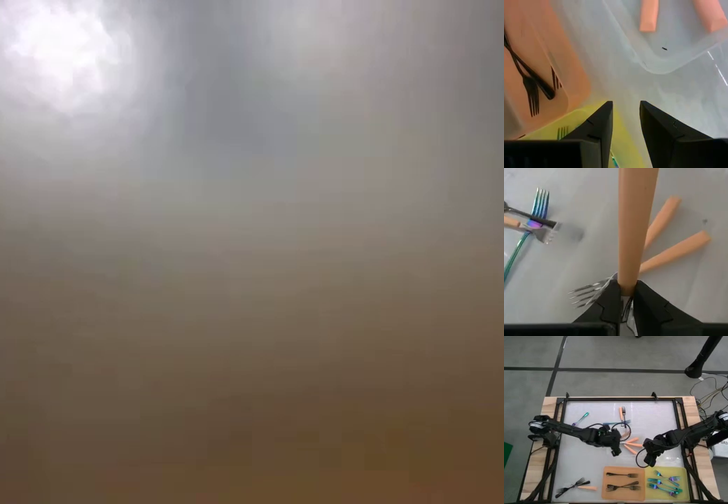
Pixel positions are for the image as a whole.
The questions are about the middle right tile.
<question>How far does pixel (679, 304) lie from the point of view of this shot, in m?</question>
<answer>0.224 metres</answer>
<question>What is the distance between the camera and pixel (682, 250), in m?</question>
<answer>0.236 metres</answer>
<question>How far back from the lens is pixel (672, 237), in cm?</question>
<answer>25.3 centimetres</answer>
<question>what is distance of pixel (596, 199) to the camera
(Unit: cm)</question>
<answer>28.1 centimetres</answer>
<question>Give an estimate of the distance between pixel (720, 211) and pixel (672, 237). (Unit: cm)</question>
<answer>8.7 centimetres</answer>
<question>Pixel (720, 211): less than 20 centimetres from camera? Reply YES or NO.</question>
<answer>NO</answer>
